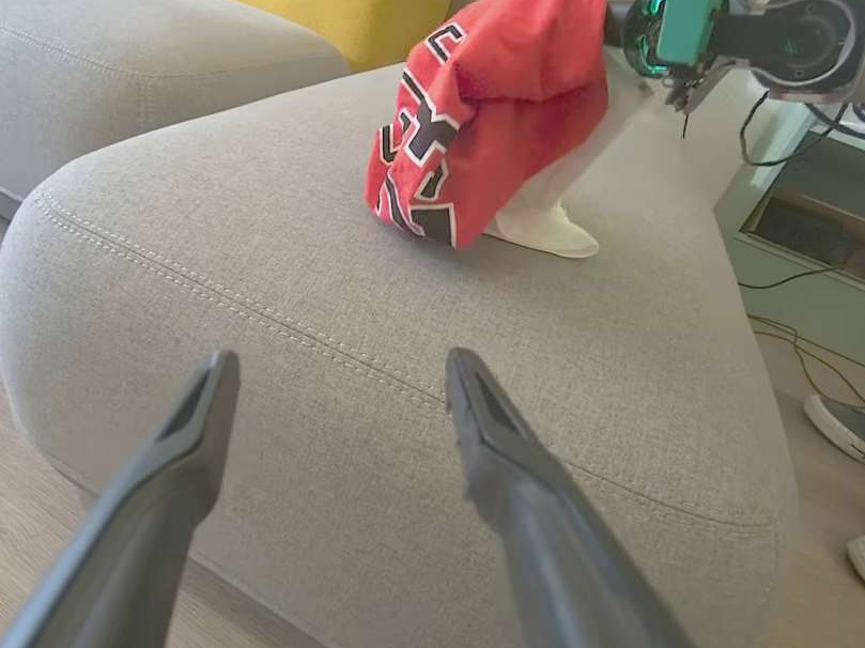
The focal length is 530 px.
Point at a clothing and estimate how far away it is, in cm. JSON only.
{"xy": [504, 76], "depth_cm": 26.4}
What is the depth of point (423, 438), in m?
0.269
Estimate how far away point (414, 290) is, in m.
0.309
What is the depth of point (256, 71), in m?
0.741
